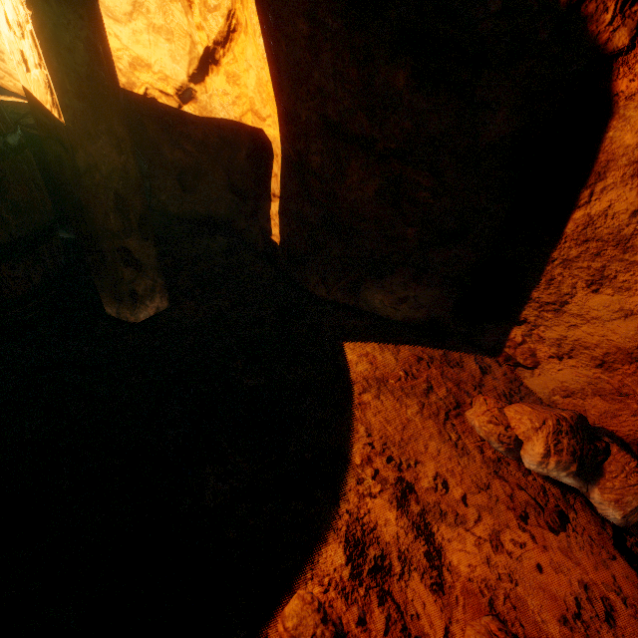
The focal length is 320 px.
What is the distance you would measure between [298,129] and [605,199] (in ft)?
3.99

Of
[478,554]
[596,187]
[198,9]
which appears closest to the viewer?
[478,554]

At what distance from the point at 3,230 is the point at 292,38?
4.32 feet

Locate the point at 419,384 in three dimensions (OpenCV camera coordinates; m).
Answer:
(0.46, 0.30, 1.47)

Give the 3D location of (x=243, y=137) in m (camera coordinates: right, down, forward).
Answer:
(-0.43, -1.05, 1.84)

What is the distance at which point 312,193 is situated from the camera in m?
1.59

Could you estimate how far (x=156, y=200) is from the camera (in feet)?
8.00

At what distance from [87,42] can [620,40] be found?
5.21 feet

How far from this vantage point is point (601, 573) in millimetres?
1017

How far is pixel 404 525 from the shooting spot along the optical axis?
1057 millimetres

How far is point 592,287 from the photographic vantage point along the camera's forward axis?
1.19 meters

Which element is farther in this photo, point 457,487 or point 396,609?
point 457,487

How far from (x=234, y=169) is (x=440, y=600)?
88.5 inches

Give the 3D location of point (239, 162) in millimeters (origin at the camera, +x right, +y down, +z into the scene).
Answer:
(-491, -967, 1977)

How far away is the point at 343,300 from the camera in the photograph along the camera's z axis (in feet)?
6.02

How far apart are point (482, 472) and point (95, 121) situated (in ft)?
6.33

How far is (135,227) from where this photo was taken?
4.62 ft

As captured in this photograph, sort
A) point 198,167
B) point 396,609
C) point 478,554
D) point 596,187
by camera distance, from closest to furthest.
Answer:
point 396,609 < point 478,554 < point 596,187 < point 198,167

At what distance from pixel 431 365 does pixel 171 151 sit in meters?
2.14

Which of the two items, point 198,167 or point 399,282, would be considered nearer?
point 399,282

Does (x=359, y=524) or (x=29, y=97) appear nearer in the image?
(x=359, y=524)

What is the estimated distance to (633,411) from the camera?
122 centimetres

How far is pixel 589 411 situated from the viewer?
1350 mm
